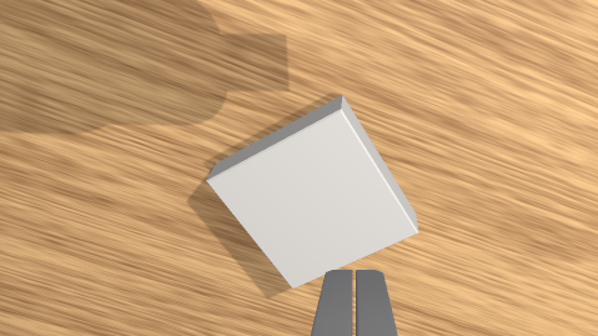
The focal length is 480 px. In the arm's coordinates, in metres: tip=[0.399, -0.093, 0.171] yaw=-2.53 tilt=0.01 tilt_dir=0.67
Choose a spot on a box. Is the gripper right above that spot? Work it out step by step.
Box: pixel (315, 194)
Going straight down, the gripper lands at: (358, 92)
Offset right in the picture: about -0.021 m
Offset up in the picture: about -0.046 m
Picture right, in the arm's axes = (cos(yaw), sin(yaw)) = (cos(-2.53), sin(-2.53)) = (-0.819, -0.574)
Picture up, in the arm's axes = (-sin(yaw), cos(yaw)) = (0.574, -0.819)
Move = offset right * picture right + offset up * picture up = -0.021 * (-0.819, -0.574) + (-0.046) * (0.574, -0.819) = (-0.009, 0.050) m
Goal = tip + move = (0.399, -0.093) + (-0.009, 0.050) = (0.390, -0.043) m
Length of the move = sqrt((-0.009)^2 + 0.050^2) = 0.051 m
Lined up (within 0.02 m)? 0.051 >= 0.02, so no
